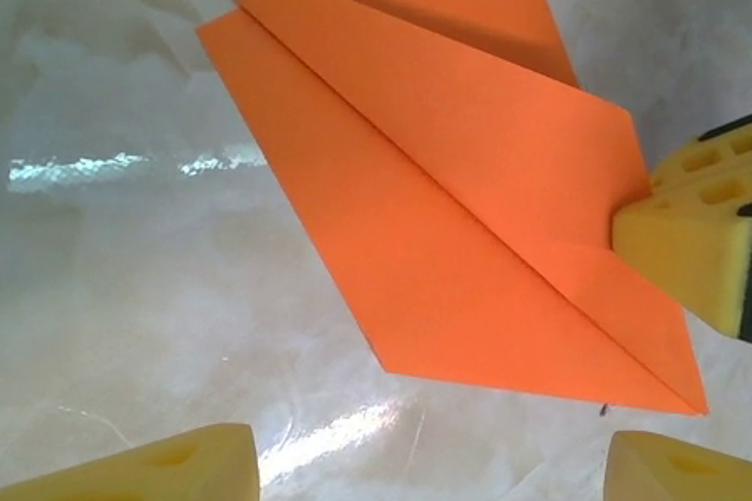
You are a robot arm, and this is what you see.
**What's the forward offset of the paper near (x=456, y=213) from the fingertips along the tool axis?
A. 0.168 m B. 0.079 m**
B. 0.079 m

